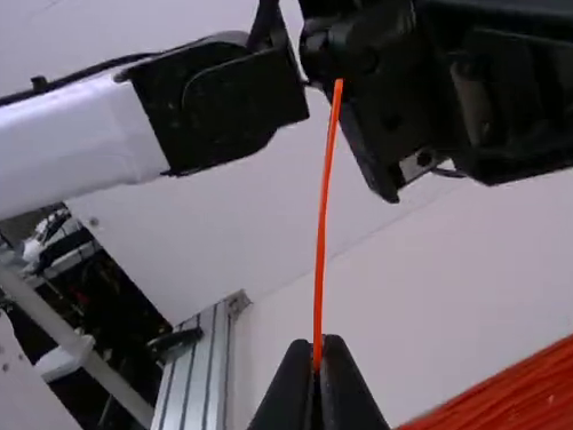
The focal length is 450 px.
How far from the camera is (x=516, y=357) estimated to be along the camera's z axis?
0.49m

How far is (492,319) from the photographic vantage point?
54.9cm

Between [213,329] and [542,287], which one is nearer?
[542,287]

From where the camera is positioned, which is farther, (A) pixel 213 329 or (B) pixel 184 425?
(A) pixel 213 329

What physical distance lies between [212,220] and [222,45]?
0.63 meters

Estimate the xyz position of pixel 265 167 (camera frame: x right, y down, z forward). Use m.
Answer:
(-0.035, -0.083, 0.782)

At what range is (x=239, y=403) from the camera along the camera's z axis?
679mm

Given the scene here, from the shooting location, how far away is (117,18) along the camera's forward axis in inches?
26.13

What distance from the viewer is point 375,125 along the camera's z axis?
0.14 metres

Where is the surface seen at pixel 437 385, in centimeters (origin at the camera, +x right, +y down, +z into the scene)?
(17.6, 19.9, 51.8)

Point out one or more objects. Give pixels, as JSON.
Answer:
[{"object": "thin orange tie", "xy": [324, 215]}]

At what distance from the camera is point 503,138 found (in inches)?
5.11

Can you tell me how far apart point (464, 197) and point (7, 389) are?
2.323ft

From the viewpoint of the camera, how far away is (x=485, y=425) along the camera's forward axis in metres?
0.45

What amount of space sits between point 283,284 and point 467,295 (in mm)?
376

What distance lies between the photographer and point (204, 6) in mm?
664

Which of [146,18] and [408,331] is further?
[146,18]

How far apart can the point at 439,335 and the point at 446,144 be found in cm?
48.7
